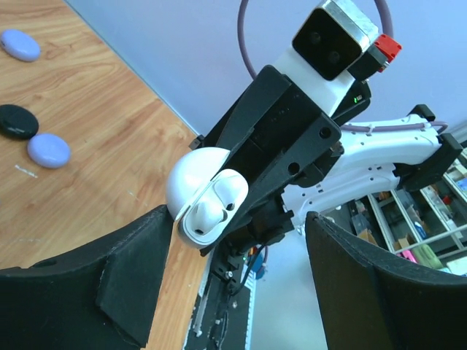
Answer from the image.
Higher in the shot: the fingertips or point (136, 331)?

the fingertips

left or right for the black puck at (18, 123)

left

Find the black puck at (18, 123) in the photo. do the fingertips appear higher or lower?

lower

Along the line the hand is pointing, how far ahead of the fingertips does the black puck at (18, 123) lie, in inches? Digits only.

7.4

